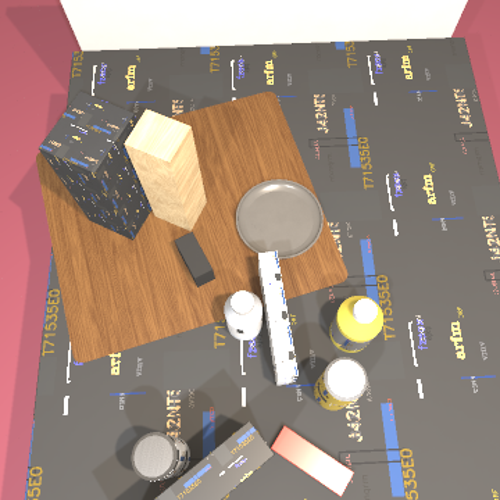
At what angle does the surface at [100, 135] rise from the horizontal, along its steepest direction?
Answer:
0°.
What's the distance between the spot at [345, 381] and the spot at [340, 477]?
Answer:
163 millimeters.
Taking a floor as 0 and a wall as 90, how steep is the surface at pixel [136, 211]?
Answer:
90°.
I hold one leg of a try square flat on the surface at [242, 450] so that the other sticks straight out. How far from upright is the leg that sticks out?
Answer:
0°.
